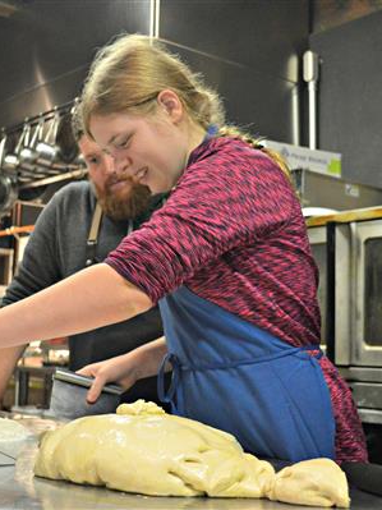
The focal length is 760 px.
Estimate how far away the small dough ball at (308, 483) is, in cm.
97.1
